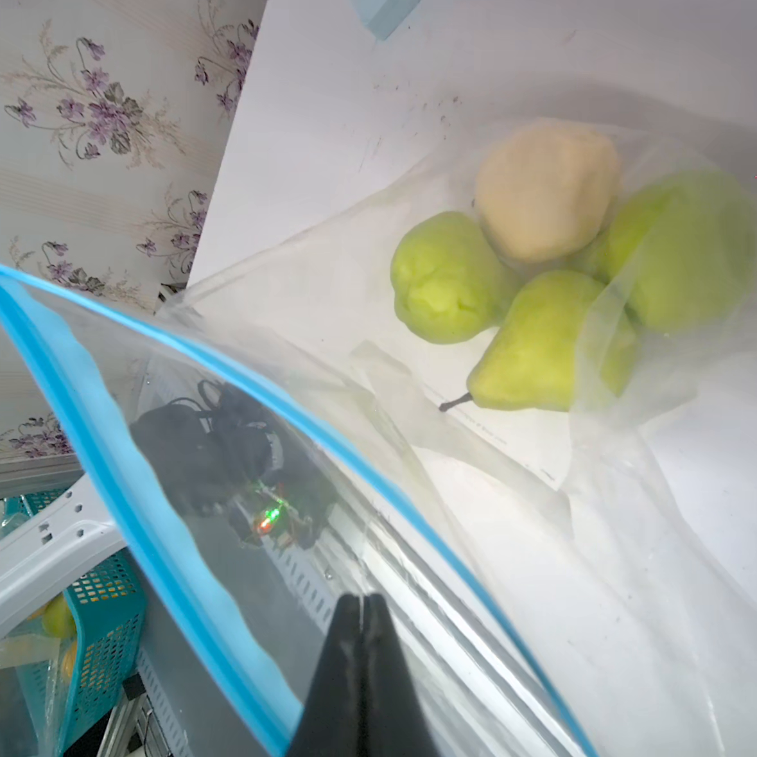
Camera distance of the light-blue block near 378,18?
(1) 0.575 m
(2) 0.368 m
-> 2
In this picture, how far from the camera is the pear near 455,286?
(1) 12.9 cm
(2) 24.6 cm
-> 2
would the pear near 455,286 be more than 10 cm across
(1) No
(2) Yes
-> 1
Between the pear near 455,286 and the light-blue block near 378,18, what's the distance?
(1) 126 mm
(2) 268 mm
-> 2
